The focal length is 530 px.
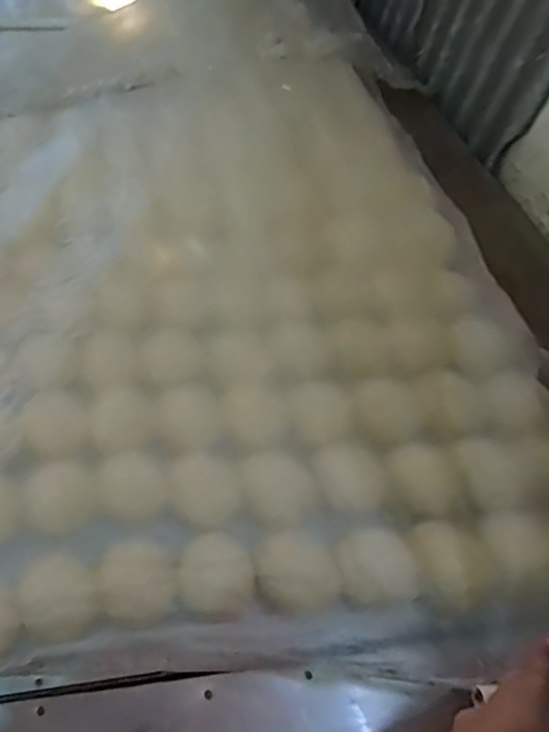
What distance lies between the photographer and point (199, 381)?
0.718 meters

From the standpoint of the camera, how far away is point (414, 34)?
4.965 feet

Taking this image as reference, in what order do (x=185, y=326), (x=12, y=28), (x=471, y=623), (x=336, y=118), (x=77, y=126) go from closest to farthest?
(x=471, y=623) < (x=185, y=326) < (x=77, y=126) < (x=336, y=118) < (x=12, y=28)

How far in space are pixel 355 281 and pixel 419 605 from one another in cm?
46.7

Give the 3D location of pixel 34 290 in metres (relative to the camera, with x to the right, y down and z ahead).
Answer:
(-0.337, -0.103, 0.683)

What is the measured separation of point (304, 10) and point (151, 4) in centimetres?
34.9

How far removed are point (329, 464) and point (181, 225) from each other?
414mm

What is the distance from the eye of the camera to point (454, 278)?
91.2cm

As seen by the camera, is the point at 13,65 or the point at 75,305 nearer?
the point at 75,305

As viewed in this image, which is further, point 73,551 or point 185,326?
point 185,326

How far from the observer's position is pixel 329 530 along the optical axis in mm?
615

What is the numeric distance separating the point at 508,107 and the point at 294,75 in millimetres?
420

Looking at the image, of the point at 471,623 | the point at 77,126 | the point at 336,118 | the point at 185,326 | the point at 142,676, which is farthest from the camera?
the point at 336,118

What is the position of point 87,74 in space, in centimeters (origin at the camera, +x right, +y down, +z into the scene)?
(-38.2, -57.0, 102.5)

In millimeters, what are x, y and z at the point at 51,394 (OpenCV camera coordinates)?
(-291, 38, 631)

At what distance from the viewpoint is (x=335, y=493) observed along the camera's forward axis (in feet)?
2.140

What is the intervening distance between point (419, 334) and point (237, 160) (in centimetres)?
39.6

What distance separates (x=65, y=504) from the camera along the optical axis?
55.4 cm

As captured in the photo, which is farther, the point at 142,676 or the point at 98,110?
the point at 98,110

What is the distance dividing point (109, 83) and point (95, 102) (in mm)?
66

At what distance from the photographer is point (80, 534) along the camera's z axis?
546mm

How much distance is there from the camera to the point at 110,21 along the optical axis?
112.5cm

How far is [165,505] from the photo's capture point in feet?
1.968
